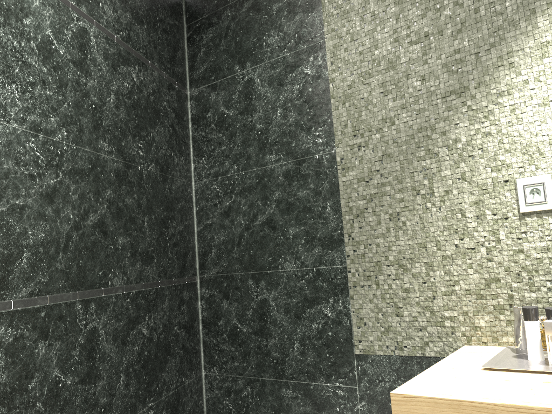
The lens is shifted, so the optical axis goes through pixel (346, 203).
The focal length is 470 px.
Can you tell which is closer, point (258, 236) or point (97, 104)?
point (97, 104)

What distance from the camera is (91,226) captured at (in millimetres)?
1842

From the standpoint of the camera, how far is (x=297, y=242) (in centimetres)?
236

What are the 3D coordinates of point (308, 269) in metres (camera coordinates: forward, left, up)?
(2.32, 0.19, -0.32)

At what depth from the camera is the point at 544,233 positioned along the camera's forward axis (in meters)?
1.73

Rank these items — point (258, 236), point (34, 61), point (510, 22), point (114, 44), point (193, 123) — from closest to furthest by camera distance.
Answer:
point (34, 61), point (510, 22), point (114, 44), point (258, 236), point (193, 123)

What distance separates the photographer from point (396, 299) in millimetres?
2050

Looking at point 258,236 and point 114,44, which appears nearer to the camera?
point 114,44

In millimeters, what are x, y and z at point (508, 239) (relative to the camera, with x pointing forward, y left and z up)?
(1803, -618, -138)

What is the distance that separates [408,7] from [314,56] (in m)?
0.54

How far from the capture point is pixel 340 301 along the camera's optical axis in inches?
87.0

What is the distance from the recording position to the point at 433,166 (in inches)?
78.1

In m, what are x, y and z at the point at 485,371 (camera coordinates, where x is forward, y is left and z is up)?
(1.47, -0.44, -0.52)

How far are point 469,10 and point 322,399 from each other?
1858 millimetres

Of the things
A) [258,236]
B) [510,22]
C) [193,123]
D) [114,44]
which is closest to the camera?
[510,22]

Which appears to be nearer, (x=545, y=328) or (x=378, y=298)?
(x=545, y=328)

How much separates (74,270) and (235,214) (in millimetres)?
984

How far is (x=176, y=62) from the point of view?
2.74 meters

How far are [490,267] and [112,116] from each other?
1716 millimetres

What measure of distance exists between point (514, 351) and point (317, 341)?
3.12ft

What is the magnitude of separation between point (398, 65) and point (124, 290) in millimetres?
1539

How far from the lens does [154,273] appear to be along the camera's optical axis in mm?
2279

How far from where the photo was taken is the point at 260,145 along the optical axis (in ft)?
8.30
